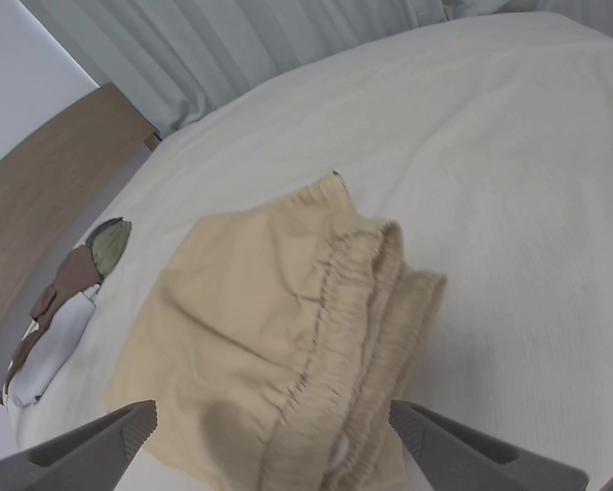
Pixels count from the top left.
the point at <388, 125> depth	32.0 cm.
camera range to the point at <185, 270>	24.4 cm.
farther one between the point at <158, 98> and the point at <184, 444>	The point at <158, 98>.
